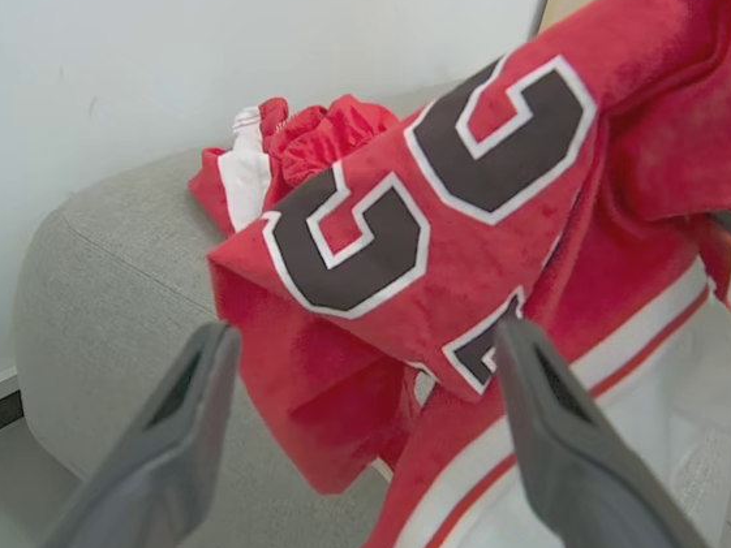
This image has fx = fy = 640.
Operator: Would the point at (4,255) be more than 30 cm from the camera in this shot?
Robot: Yes.
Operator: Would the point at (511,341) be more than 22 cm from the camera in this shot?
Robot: No.
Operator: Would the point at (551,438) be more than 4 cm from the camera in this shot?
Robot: Yes.
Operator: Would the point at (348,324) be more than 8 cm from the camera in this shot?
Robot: Yes.
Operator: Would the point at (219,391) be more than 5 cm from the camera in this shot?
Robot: Yes.
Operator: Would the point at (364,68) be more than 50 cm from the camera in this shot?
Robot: Yes.
